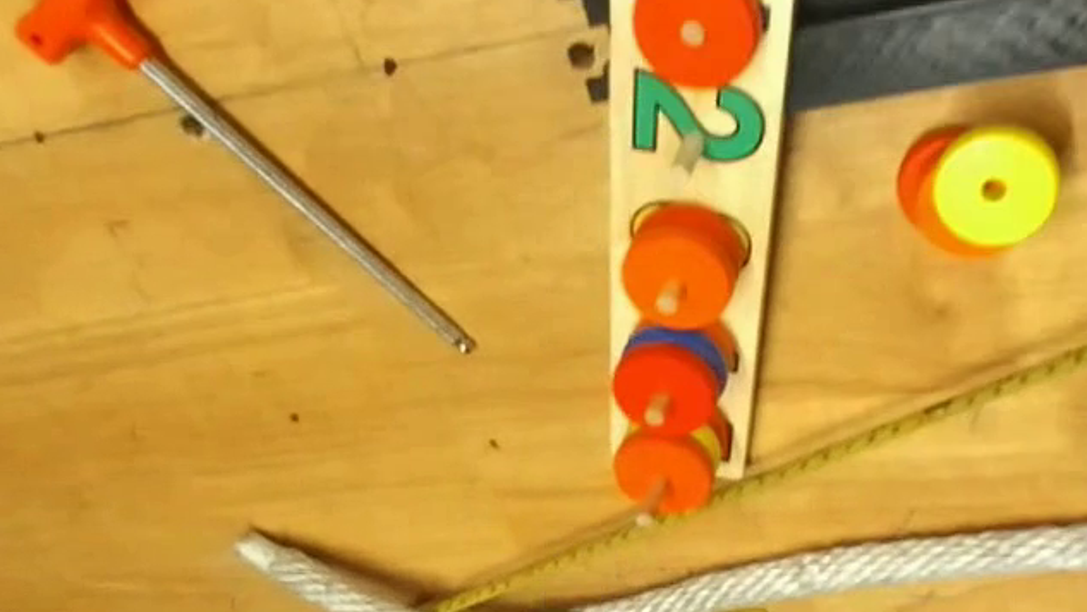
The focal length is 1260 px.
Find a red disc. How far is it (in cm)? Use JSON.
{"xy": [667, 385], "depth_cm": 42.5}
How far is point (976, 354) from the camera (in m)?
0.448
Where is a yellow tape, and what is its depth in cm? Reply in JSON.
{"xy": [1063, 363], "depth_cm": 42.8}
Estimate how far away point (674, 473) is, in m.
0.457
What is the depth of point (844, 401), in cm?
47.4
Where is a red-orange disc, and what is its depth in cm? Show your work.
Location: (699, 24)
Edges: (632, 23), (763, 23)
Apparent span = 763 - 632 = 131 px
Physical span ≈ 3.8 cm
Depth = focal length · physical span / apparent span = 1260 · 3.8 / 131 = 36.5 cm
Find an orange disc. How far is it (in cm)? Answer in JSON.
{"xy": [684, 263], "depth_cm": 40.0}
